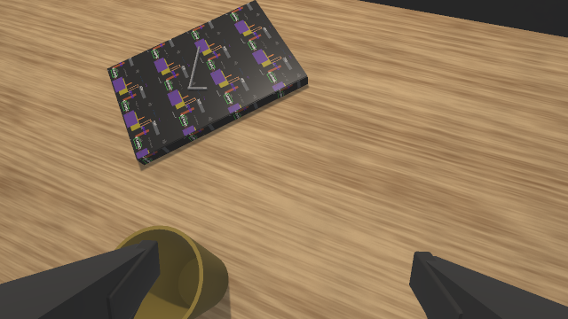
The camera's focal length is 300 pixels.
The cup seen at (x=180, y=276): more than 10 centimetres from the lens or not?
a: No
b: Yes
b
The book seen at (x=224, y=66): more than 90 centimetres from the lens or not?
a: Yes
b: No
b
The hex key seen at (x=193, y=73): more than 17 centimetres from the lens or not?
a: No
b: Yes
b
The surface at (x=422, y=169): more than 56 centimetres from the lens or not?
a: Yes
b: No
b
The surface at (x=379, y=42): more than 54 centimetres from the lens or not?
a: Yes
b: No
b
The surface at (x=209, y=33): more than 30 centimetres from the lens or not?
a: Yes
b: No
a
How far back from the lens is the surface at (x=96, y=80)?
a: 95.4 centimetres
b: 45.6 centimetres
b
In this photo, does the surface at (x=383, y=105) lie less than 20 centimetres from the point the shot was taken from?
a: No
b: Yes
a
